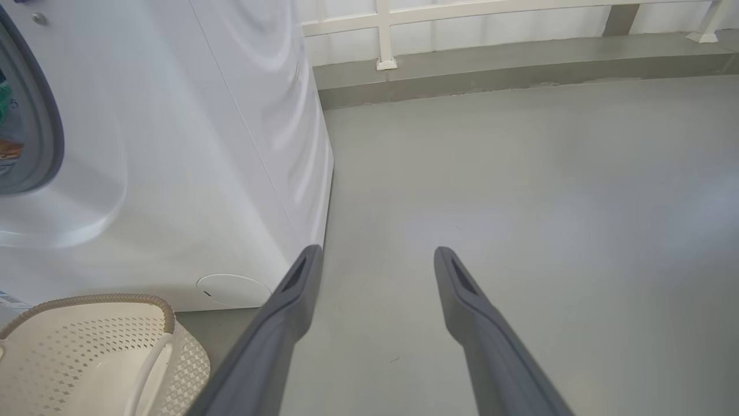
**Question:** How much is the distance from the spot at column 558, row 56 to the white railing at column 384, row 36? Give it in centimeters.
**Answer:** 53.2

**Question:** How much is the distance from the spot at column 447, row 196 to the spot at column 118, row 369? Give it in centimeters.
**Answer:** 65.5

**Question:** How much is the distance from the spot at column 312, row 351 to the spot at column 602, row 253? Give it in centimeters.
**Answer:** 48.5

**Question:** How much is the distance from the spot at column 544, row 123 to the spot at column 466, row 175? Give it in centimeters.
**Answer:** 29.2

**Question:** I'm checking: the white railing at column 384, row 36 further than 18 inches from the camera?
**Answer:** yes

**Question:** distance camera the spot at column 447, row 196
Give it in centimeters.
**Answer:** 58.6

